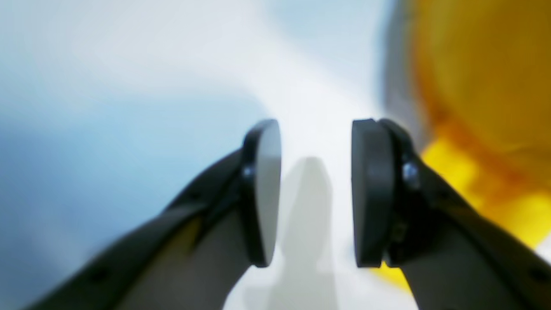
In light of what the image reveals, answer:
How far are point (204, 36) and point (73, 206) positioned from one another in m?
0.10

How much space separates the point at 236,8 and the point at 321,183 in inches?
3.61

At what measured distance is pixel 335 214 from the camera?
0.533ft

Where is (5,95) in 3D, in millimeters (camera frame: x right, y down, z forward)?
(-118, -26, 170)

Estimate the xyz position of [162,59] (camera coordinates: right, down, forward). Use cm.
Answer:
(-5.1, -4.4, 16.8)

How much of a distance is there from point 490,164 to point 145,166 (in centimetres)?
15.6

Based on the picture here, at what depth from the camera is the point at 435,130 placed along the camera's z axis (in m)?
0.15

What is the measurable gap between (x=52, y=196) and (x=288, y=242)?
0.357 ft

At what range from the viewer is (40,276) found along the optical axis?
0.17 m

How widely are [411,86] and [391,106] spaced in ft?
0.04

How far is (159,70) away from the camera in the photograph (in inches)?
6.62

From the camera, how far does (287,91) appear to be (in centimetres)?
16.5

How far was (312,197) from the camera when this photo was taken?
16.3 cm

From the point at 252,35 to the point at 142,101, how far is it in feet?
0.19

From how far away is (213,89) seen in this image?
0.547 ft

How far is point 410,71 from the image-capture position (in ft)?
0.52

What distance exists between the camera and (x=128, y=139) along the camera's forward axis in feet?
0.55

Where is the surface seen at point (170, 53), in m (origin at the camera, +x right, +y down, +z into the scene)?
(-0.047, -0.047, 0.168)
